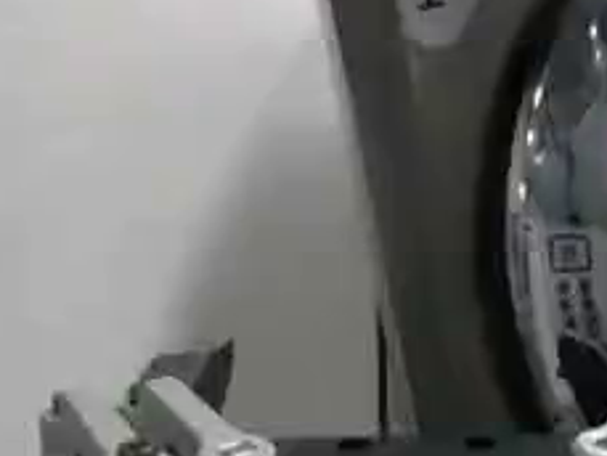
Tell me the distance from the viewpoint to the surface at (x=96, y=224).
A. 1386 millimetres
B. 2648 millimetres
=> A.
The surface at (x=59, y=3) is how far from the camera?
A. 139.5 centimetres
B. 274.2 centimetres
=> A.
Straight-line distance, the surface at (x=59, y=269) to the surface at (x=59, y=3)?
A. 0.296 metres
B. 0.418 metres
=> B.
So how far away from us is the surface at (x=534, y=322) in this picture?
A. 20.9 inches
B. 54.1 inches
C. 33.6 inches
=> A.
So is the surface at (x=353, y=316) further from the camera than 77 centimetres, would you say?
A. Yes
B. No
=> A.
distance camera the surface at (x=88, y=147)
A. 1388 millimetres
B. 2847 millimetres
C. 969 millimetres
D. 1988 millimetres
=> A.
